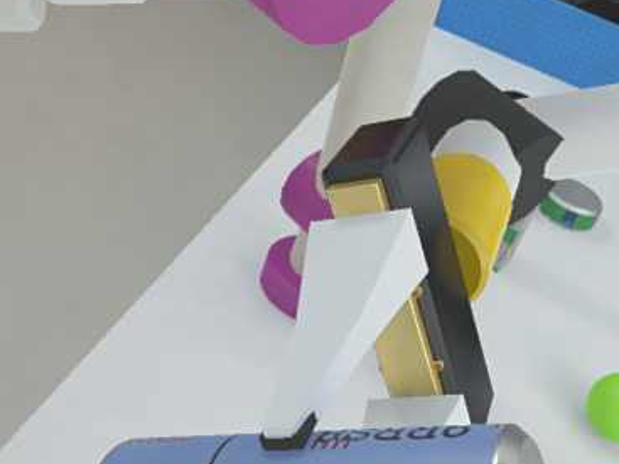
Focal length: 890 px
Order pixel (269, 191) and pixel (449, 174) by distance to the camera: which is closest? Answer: pixel (449, 174)
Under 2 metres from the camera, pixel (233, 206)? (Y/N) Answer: Y
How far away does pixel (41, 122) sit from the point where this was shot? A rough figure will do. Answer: around 2.59 metres
